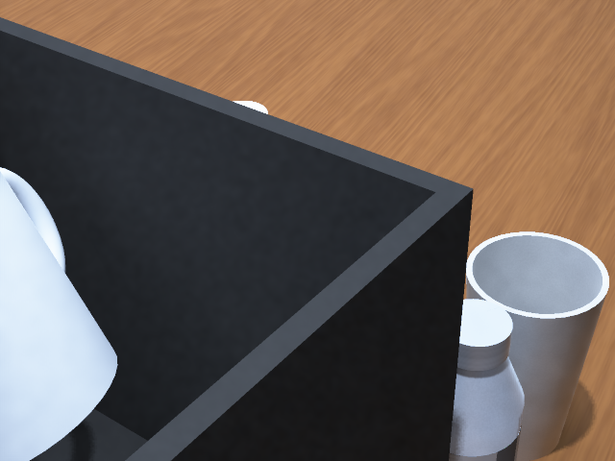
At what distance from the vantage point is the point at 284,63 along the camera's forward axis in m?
0.920

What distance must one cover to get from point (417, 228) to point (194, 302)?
0.161m

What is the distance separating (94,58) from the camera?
17.36 inches

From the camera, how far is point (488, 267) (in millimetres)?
535

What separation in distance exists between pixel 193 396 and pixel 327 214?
15.8 cm

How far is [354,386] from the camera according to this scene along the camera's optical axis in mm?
334

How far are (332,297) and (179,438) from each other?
68mm

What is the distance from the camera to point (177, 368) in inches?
20.04

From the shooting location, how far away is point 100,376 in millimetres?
403

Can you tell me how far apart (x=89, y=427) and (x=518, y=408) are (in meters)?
0.238

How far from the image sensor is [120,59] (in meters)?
0.931

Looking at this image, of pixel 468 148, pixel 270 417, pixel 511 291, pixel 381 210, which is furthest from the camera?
pixel 468 148

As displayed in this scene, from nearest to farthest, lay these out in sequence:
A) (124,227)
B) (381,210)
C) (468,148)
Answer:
(381,210)
(124,227)
(468,148)

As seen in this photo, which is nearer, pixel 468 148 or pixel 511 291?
pixel 511 291

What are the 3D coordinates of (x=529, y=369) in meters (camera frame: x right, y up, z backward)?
(0.104, -0.065, -0.505)

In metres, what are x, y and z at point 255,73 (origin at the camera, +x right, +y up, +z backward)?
(-0.044, 0.132, -0.906)

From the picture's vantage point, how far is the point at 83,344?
39.9cm

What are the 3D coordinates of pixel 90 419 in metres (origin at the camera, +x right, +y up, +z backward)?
(-0.116, -0.101, -0.575)

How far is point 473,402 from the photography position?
43.9cm

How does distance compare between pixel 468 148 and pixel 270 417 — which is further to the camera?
pixel 468 148

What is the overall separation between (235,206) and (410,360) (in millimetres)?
102

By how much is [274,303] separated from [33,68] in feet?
0.480

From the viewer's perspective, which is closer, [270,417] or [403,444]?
[270,417]
